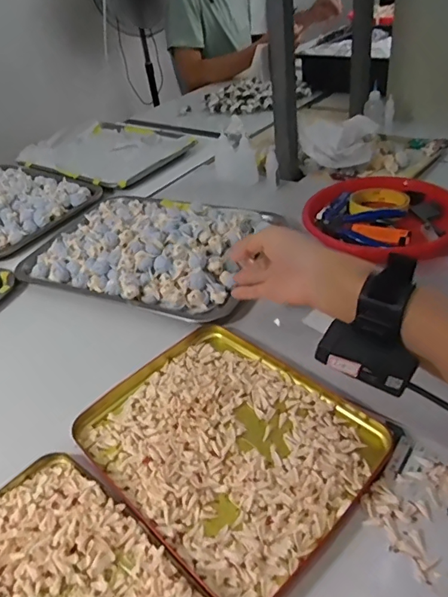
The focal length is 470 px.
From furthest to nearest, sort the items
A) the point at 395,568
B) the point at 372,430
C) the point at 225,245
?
the point at 225,245 > the point at 372,430 > the point at 395,568

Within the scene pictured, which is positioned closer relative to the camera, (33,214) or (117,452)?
(117,452)

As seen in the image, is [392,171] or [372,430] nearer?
[372,430]

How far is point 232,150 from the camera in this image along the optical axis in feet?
2.75

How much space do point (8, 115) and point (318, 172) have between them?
1716mm

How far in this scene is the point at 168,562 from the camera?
350 mm

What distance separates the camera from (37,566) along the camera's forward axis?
0.36 metres

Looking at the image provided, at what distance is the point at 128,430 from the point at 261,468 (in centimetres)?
13.5

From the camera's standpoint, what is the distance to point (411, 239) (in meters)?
0.61

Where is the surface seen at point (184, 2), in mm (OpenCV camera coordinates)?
(-116, -876, 1376)

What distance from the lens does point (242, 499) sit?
1.258 feet

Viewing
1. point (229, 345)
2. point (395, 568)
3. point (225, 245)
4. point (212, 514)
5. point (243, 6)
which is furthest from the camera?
point (243, 6)

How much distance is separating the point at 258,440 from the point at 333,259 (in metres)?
0.18

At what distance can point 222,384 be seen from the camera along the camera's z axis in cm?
47.3

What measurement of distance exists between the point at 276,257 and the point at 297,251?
26 mm

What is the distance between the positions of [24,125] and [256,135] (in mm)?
1495

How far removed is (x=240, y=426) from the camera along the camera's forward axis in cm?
44.2

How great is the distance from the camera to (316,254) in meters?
0.39

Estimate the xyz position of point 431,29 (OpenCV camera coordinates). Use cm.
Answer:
(41.3, -53.5, 92.6)

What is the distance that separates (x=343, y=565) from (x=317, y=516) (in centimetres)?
3.7

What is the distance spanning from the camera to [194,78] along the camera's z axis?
1.50 metres

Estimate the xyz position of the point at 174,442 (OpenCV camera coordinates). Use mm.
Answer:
(-46, 133, 431)

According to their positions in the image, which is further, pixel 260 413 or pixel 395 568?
pixel 260 413
